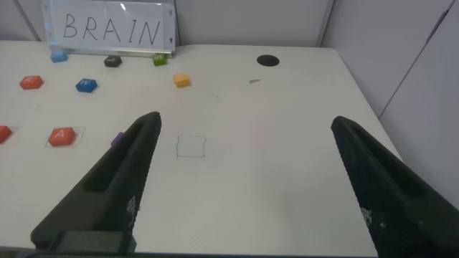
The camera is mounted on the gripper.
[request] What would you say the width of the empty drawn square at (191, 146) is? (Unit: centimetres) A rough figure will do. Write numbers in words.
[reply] Five centimetres
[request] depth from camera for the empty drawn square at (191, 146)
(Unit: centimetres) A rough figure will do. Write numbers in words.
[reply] Forty centimetres
